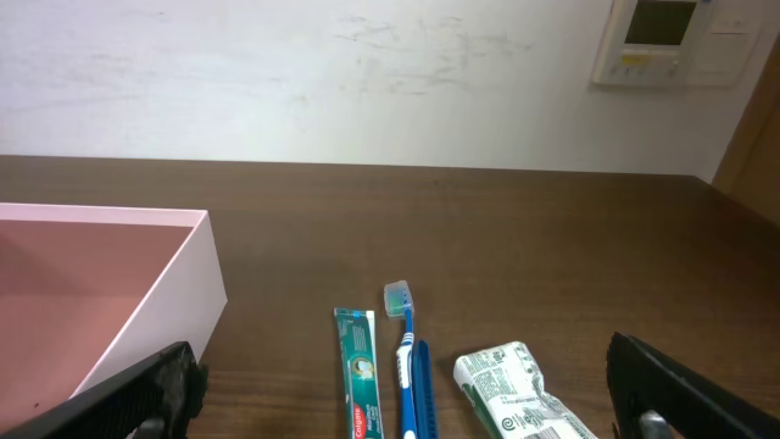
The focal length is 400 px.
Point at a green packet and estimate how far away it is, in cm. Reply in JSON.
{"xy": [354, 321], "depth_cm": 31.8}
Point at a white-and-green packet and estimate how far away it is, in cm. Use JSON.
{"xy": [521, 414], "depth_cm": 23.5}
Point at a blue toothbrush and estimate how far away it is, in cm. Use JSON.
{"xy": [399, 306], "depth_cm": 33.5}
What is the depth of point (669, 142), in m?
0.628
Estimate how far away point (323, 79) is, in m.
0.559
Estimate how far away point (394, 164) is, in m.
0.627
